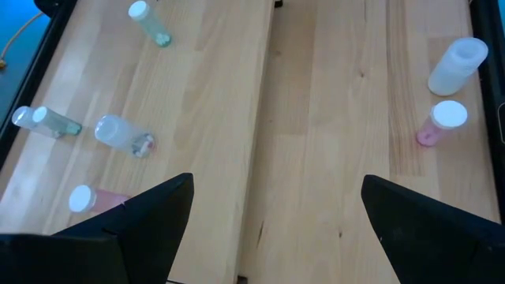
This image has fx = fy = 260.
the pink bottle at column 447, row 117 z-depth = 23.0 cm
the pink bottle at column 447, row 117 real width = 2.5 cm
